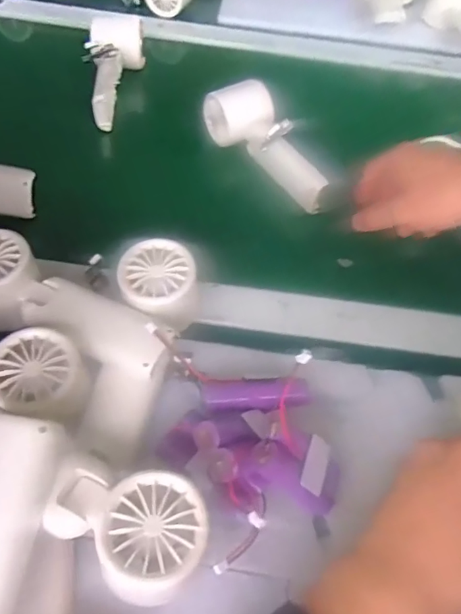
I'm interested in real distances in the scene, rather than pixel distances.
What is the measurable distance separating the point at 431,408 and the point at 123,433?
21.2 cm

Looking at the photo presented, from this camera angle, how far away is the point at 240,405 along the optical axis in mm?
309

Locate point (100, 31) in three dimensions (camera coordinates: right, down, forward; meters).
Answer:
(-0.146, -0.311, 0.554)

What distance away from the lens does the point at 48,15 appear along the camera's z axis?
2.217 feet

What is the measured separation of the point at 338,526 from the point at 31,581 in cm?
17.6

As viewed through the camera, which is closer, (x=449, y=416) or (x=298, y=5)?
(x=449, y=416)

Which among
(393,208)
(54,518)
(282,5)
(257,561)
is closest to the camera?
(54,518)

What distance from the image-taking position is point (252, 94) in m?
0.497

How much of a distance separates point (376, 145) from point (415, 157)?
532 millimetres

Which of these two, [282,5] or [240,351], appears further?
[282,5]

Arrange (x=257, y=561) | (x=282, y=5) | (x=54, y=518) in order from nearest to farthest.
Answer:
1. (x=54, y=518)
2. (x=257, y=561)
3. (x=282, y=5)

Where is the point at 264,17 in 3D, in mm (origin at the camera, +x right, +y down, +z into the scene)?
(48, -409, 694)

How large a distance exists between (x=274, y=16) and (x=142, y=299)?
0.564 m

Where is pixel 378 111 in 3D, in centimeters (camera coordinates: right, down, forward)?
(24.0, -31.8, 80.0)

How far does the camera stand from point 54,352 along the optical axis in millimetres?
302

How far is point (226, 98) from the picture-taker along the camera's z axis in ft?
1.600

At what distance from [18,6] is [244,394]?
0.665 metres

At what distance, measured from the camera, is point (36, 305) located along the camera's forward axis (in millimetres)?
333

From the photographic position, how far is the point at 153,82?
0.835 metres

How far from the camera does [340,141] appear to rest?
85.9cm

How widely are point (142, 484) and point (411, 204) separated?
25.3cm

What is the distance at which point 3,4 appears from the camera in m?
0.673

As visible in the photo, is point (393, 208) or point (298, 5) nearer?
point (393, 208)
